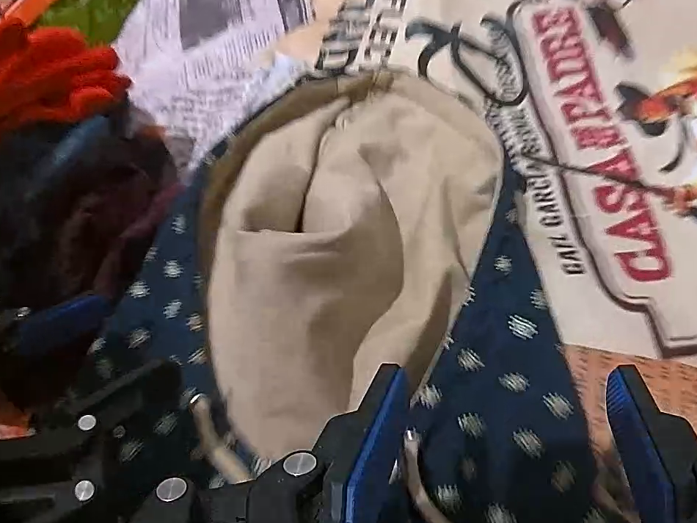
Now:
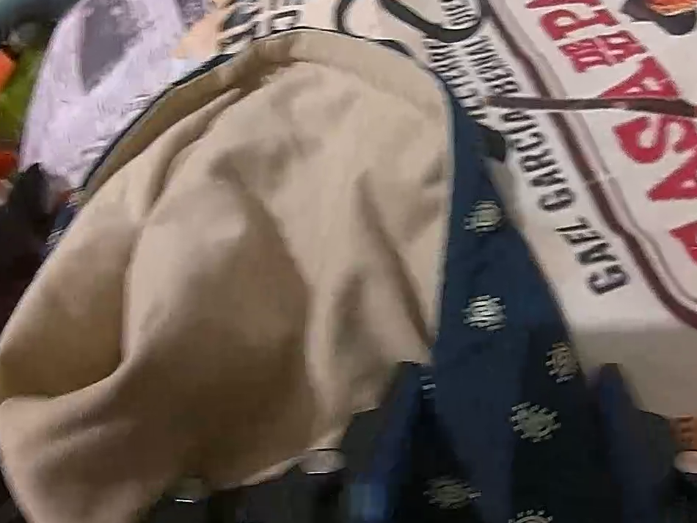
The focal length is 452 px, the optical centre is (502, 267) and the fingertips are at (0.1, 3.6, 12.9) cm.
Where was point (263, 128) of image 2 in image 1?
[383, 134]
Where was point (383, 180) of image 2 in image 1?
[455, 184]
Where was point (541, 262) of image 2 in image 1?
[536, 252]
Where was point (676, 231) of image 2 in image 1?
[618, 254]
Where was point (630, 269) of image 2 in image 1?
[586, 267]
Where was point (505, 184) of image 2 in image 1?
[523, 207]
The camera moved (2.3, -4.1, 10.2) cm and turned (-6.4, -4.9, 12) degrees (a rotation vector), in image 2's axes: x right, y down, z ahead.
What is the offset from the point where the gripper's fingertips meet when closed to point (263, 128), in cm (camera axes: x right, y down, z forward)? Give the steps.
Same point in image 1: (383, 134)
Lens distortion: too large to triangulate
Depth by eye ≈ 15.1 cm
Right of the camera ≈ -9.2 cm
Down from the camera ≈ -5.4 cm
From the fingertips = (right, down, depth) - fingertips = (-9.2, -5.4, 15.1) - (0.1, 3.6, 12.9) = (-9.3, -9.0, 2.2) cm
Between the fingers? no
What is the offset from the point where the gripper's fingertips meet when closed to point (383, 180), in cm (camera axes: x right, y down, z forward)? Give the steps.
Same point in image 1: (455, 184)
Lens distortion: small
Corrected for the turn = (455, 184) rotated by (6.4, 4.9, -12) degrees = (471, 140)
Parallax in x = 471 - 383 = 88 px
Pixels from centre = 471 - 502 = -31 px
Depth = (focal length * move right - pixels from centre * move ahead) / parallax = (452 * 2.3 - (-31) * 10.2) / 88 = (1039.6 - (-316.2)) / 88 = 1355.8 / 88 = 15.4 cm
Right of the camera ≈ -4.2 cm
Down from the camera ≈ -3.1 cm
From the fingertips = (right, down, depth) - fingertips = (-4.2, -3.1, 15.4) - (0.1, 3.6, 12.9) = (-4.3, -6.7, 2.5) cm
Between the fingers? no
